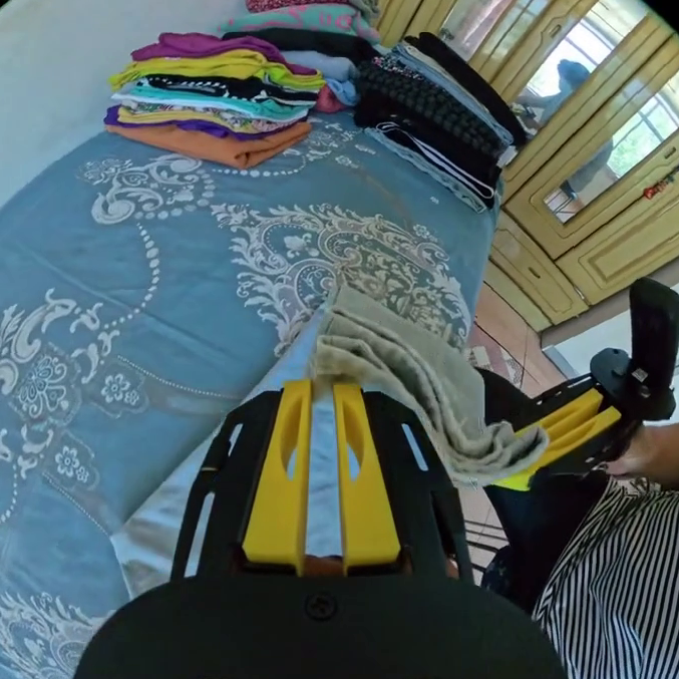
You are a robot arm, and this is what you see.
What's farther from the viewpoint: pixel (542, 222) or pixel (136, 353)? Reply in plain English. -> Pixel (542, 222) is the more distant one.
Camera distance of pixel (122, 258) (inches)? Reply in plain English. -> Somewhere near 17.9 inches.
How much farther into the scene does pixel (544, 298) lie than pixel (274, 626) (inches)? Reply in plain English. -> Pixel (544, 298) sits 69.1 inches further back.
Okay, pixel (149, 369) versus pixel (479, 230): which one's closer to the camera? Reply in plain English. -> Pixel (149, 369), I think.
I want to know how far pixel (122, 258) is from pixel (274, 626). Use inches. Reply in plain English. -> Roughly 24.9 inches in a straight line.
Measure the straight-line distance from pixel (542, 222) to pixel (136, 353). Use inches. Reply in plain English. -> Just about 79.3 inches.
Find the distance between pixel (544, 298) and pixel (479, 230). Use inches. Reply in plain English. -> It comes to 54.4 inches.
